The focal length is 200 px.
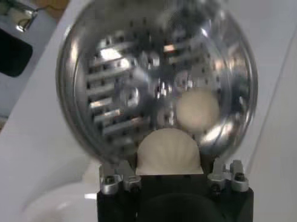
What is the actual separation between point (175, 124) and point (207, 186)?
0.211 metres

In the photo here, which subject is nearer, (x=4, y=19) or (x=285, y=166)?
(x=285, y=166)

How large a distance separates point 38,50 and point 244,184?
3.659ft

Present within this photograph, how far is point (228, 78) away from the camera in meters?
0.352

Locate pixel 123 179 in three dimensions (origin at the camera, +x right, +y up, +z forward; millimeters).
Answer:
(-19, -53, 155)

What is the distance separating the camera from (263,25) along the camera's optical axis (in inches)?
22.31

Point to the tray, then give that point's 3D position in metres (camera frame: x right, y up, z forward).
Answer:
(99, 72), at (-0.083, 0.065, 0.349)

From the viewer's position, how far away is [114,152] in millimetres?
337

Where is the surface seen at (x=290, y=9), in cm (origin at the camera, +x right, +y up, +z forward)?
(43.7, 31.3, 58.3)

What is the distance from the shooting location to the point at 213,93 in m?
0.359

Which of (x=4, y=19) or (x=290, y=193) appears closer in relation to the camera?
(x=290, y=193)

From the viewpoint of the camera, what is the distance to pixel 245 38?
11.97 inches

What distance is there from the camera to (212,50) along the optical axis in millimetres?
364

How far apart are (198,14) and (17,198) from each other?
1.738 ft

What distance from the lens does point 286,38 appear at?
57.1cm

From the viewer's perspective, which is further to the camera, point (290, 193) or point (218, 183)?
point (290, 193)

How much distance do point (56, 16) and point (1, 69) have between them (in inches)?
15.60

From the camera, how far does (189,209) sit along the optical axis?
122 millimetres
